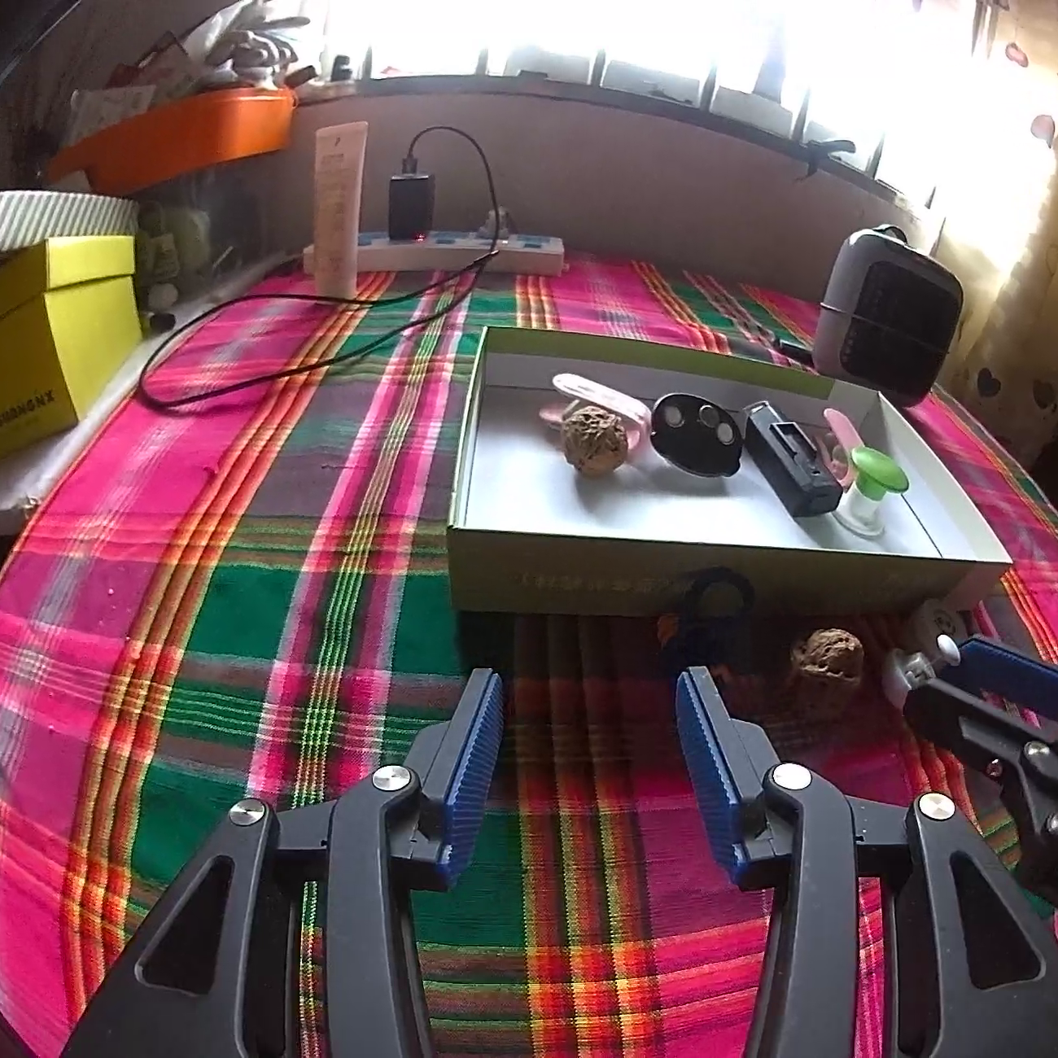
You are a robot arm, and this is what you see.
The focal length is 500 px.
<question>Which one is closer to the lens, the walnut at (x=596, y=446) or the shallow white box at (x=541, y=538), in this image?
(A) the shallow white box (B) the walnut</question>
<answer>(A)</answer>
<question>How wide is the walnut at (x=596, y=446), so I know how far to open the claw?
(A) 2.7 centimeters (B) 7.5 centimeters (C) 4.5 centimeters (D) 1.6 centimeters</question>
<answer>(A)</answer>
